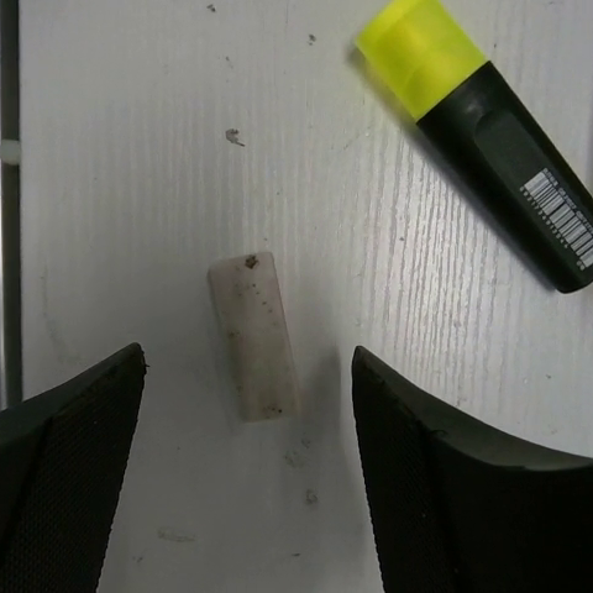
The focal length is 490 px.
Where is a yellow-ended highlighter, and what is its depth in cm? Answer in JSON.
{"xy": [458, 99], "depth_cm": 14.1}
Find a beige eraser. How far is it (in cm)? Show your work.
Location: (245, 284)
Endpoints: (239, 258), (271, 418)
Size in the image = sqrt((271 - 239)^2 + (418 - 258)^2) = 163 px
True size: about 5.3 cm
Depth = focal length * true size / size in the image = 490 * 5.3 / 163 = 15.9 cm
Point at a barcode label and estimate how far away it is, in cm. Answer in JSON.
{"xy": [544, 192], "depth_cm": 14.4}
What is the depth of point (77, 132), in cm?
16.7
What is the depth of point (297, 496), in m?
0.171
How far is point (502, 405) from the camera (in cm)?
16.3
